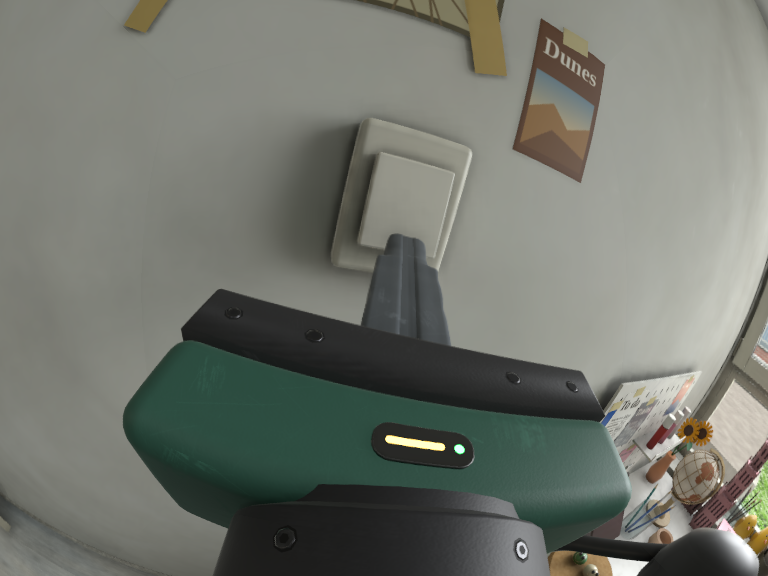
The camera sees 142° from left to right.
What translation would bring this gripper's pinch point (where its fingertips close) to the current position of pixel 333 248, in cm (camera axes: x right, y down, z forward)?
(-4.8, -0.8, 3.6)

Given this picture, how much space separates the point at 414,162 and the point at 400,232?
1.90 inches

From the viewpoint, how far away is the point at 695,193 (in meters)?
0.29

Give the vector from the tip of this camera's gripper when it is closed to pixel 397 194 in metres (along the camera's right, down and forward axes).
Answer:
(-0.002, -0.041, 0.013)

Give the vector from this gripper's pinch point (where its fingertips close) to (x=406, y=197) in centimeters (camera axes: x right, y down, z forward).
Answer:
(0.4, -4.0, 1.4)

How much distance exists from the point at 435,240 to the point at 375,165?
66mm

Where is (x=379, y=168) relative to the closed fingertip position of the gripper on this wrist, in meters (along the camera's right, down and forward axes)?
(-0.014, -0.057, 0.005)

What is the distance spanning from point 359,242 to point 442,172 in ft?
0.24

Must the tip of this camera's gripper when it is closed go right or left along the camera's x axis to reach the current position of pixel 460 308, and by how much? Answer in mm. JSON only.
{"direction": "right", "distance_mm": 60}

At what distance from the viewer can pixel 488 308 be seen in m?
0.29

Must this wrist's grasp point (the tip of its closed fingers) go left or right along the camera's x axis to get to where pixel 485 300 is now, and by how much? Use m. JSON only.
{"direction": "right", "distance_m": 0.086}

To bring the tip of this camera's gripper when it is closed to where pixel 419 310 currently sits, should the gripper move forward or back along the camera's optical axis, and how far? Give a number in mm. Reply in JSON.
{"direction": "back", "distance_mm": 75}

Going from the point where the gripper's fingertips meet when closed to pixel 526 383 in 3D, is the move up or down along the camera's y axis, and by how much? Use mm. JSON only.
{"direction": "down", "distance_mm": 45}

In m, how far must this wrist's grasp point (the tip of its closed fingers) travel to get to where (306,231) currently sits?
0.09

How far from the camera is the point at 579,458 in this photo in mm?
51

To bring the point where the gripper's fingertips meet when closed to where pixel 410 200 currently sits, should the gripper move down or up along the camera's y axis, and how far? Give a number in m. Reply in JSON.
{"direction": "up", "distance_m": 0.038}

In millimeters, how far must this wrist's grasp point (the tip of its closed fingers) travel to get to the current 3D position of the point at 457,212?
87

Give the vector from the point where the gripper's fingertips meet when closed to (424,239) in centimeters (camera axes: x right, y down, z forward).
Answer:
(1.7, -1.3, 2.6)

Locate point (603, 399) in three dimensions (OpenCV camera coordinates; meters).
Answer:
(0.389, 0.197, 0.426)

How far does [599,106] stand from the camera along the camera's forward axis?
0.721 ft
